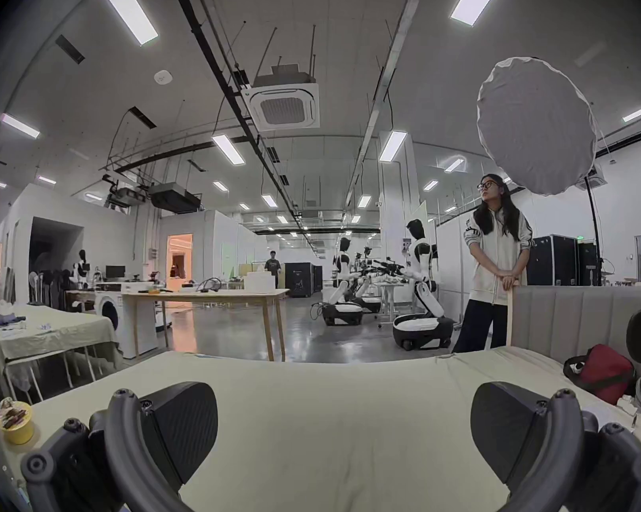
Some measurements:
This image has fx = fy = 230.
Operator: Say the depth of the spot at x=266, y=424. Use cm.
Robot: 51.4 cm
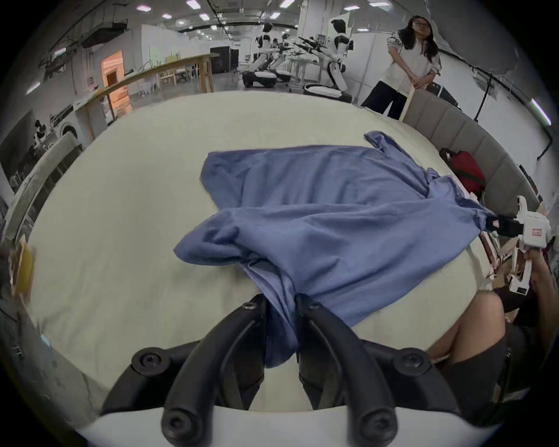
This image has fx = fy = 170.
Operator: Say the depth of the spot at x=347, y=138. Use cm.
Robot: 40.6 cm
